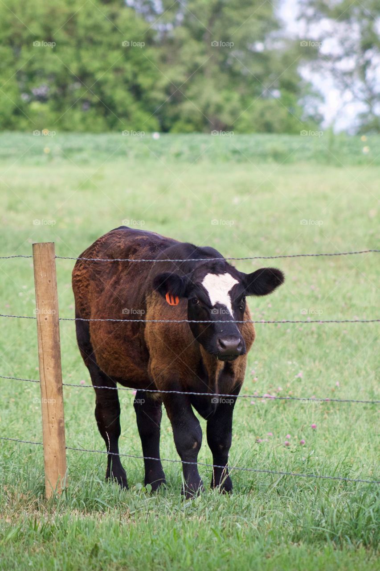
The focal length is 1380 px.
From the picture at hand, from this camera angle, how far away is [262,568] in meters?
6.85

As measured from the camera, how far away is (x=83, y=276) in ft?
41.4

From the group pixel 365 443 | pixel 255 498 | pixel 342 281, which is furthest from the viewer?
pixel 342 281

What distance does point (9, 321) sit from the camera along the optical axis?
69.2 ft

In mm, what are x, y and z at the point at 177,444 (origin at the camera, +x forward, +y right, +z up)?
(9758, -92, -1125)

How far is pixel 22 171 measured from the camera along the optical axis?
49.8 metres

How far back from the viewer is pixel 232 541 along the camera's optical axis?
7562 mm

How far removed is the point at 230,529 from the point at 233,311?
71.5 inches

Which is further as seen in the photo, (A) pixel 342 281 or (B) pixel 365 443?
(A) pixel 342 281

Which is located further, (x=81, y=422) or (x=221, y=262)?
(x=81, y=422)

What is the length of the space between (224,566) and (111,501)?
2384mm

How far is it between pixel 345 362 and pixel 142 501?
25.9 ft

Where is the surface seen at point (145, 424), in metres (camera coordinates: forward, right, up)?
(11.57, -0.37, -1.16)

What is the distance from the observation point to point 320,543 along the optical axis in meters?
7.63

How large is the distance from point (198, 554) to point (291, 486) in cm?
262

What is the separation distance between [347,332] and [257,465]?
855 centimetres

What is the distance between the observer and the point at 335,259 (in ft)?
94.5

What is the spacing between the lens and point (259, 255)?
27484mm

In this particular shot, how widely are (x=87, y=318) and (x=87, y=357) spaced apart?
393 millimetres

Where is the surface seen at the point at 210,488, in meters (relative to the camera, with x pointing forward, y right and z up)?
(9.90, 0.15, -1.45)

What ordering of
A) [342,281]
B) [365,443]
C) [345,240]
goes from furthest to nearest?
1. [345,240]
2. [342,281]
3. [365,443]

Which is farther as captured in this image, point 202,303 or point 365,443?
point 365,443

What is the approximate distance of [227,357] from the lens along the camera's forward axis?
881cm
